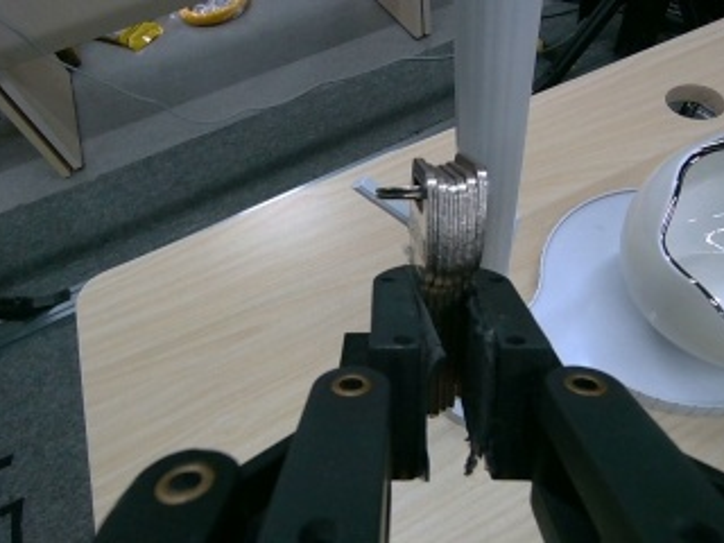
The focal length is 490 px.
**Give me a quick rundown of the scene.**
A black two-jaw gripper is over a light table with something between its jaws. Behind it is an upright pale column, and a glossy white rounded vessel sits on a white base to the right. Grey flooring and some yellow items show in the background.

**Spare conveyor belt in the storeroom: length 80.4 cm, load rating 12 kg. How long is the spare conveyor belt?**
80.4 cm

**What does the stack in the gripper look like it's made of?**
The stack of thin plates looks like metal.

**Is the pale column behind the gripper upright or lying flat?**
It's standing upright.

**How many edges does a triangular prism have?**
Nine edges

**In terms of distance to the camera, which is greater: pixel [654, 191] or pixel [107, 139]?**
pixel [107, 139]

